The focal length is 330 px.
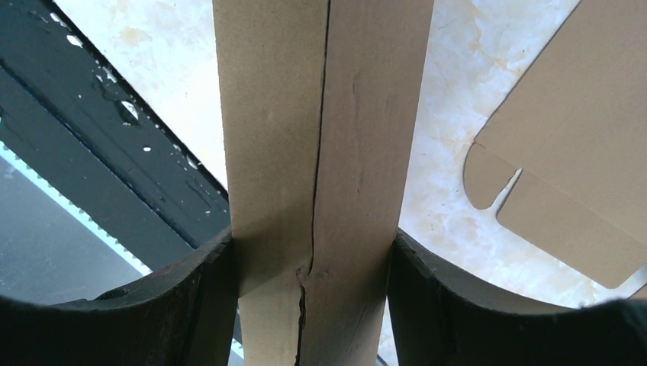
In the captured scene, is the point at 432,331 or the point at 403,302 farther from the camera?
the point at 403,302

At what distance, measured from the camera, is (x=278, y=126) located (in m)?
0.09

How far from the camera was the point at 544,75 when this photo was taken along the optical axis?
0.28m

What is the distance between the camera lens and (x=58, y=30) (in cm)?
24.9

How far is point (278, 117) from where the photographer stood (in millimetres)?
91

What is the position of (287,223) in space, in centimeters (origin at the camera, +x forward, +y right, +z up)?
(10.1, -1.1, -1.2)

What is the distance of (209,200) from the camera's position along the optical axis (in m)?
0.31

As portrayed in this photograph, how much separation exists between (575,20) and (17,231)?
1.736 ft

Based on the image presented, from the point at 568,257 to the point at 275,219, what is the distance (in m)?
0.37

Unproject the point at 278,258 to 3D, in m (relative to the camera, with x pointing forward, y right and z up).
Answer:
(0.107, -0.015, -0.024)

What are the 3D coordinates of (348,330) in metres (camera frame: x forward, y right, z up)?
(0.121, 0.009, -0.054)

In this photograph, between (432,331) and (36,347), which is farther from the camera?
(432,331)

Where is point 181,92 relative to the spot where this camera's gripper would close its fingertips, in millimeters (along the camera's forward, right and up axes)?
(125, -114, 98)

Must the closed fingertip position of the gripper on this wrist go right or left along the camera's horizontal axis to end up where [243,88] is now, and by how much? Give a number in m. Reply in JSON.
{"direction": "left", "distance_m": 0.019}

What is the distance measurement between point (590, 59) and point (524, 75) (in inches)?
2.15

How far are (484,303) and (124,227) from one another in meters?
0.34

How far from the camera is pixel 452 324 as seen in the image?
0.07 m

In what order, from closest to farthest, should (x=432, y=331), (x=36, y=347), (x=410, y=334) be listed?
(x=36, y=347)
(x=432, y=331)
(x=410, y=334)

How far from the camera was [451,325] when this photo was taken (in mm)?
72

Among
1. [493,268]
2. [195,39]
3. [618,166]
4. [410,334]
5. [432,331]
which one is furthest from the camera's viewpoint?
[493,268]

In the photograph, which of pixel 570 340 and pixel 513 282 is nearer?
pixel 570 340

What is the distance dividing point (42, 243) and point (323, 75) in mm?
375

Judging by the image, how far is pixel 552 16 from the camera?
261 millimetres

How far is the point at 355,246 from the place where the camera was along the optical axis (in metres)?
0.11

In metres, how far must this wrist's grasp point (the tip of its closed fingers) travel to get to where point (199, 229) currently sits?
0.21

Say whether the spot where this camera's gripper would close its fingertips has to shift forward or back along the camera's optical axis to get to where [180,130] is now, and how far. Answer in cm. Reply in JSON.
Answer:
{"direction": "forward", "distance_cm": 13.7}

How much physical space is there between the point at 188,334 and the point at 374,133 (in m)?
0.07
